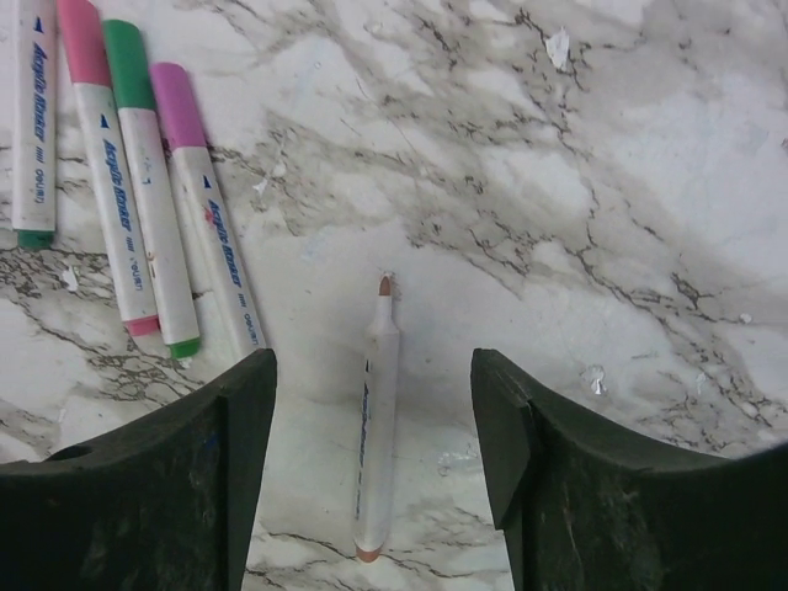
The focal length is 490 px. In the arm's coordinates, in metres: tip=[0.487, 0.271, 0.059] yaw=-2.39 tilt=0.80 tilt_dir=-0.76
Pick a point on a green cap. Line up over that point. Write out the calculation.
Green cap: pixel (124, 43)
Where the gripper would land: (382, 338)
Error right in the image ≈ -0.091 m
Error up in the image ≈ 0.107 m
Image right, in the arm's axes = (cos(yaw), sin(yaw)) = (cos(-2.39), sin(-2.39)) = (-0.731, -0.683)
Image up, in the arm's axes = (-sin(yaw), cos(yaw)) = (0.683, -0.731)
Move = error right × image right + error up × image up = -0.091 × (-0.731, -0.683) + 0.107 × (0.683, -0.731) = (0.140, -0.016) m
New position = tip + move = (0.487, 0.271) + (0.140, -0.016) = (0.627, 0.255) m
Length of the move = √(0.140² + (-0.016)²) = 0.141 m
Lined up to begin with (within 0.02 m)? 0.141 ≥ 0.02, so no
